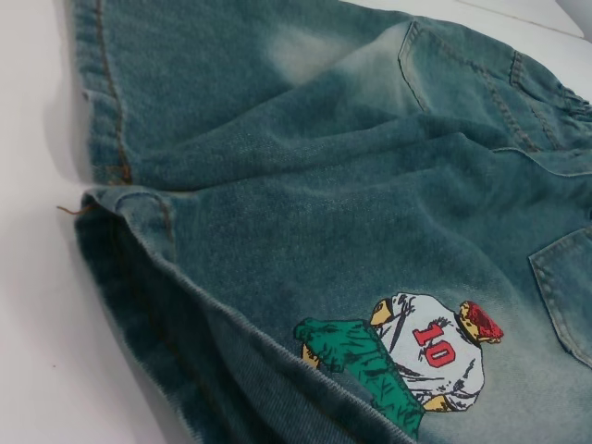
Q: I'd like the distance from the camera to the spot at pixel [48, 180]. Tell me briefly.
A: Estimated at 0.218 metres.
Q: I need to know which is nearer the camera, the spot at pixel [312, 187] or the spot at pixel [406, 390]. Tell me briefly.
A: That would be the spot at pixel [406, 390].
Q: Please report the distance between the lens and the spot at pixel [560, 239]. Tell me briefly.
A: That's 0.354 metres.
